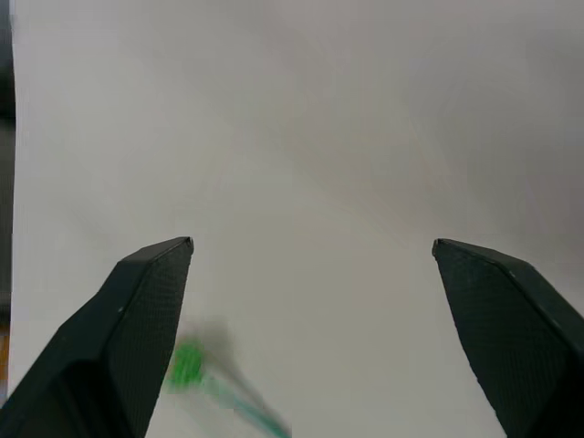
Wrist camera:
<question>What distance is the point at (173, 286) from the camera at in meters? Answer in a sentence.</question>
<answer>The distance from the camera to the point at (173, 286) is 0.087 m.</answer>
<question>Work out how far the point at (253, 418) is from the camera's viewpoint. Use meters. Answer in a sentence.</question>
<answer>The estimated depth of the point at (253, 418) from the camera is 0.231 m.</answer>
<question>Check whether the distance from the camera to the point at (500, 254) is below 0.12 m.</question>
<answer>Yep</answer>
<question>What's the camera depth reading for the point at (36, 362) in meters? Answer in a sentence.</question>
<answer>The image puts the point at (36, 362) at a depth of 0.057 m.</answer>
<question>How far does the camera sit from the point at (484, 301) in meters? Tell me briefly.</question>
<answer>The depth of the point at (484, 301) is 0.077 m.</answer>
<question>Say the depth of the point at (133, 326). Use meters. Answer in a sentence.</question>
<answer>Looking through the camera, the point at (133, 326) is about 0.064 m away.</answer>
